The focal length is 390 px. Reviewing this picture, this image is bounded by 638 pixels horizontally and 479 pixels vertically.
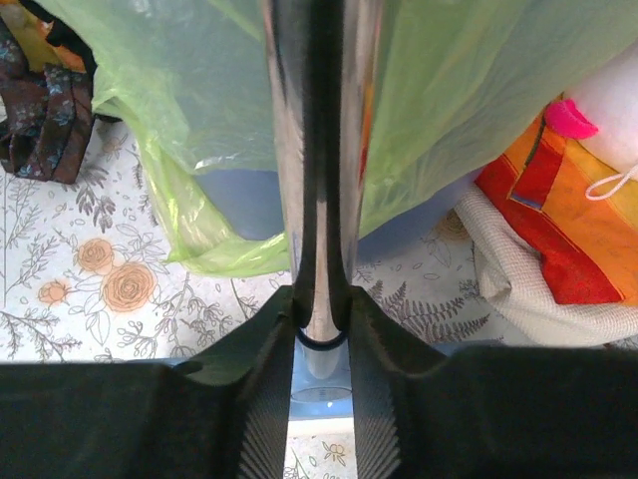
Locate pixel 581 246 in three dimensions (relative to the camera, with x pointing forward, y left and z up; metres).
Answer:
(0.250, -0.171, -0.001)

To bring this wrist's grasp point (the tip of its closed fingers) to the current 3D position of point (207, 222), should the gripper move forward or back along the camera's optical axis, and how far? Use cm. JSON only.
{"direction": "forward", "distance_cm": 7.7}

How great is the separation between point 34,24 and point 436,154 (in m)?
0.408

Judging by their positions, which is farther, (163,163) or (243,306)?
(243,306)

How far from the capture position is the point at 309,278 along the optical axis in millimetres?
112

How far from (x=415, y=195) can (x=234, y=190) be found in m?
0.091

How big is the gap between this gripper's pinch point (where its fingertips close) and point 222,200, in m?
0.092

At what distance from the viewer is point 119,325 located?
279mm

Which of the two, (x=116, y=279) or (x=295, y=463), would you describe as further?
(x=116, y=279)

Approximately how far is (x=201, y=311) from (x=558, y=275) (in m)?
0.247

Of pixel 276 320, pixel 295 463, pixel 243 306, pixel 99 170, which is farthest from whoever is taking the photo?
pixel 99 170

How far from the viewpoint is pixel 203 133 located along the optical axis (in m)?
0.102

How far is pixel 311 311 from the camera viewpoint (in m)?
0.124

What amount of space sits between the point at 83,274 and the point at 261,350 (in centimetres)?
26.9

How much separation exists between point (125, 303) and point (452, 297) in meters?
0.246

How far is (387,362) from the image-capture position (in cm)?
7.5

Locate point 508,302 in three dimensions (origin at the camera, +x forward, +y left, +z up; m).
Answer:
(0.261, -0.128, -0.039)

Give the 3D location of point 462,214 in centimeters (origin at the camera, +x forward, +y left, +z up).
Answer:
(29.4, -10.8, 2.4)

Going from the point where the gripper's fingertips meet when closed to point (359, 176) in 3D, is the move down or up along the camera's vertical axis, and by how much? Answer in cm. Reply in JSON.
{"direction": "up", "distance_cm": 3.4}

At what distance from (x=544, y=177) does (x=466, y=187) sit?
3.57 inches

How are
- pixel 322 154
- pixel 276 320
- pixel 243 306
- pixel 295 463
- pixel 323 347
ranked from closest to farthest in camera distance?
pixel 322 154 < pixel 276 320 < pixel 323 347 < pixel 295 463 < pixel 243 306

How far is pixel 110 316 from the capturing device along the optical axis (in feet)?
0.923

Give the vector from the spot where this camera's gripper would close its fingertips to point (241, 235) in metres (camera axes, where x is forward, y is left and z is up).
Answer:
(0.090, 0.048, 0.024)

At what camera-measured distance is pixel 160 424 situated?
0.036 metres

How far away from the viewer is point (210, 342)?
0.276 meters

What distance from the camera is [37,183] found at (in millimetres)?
326
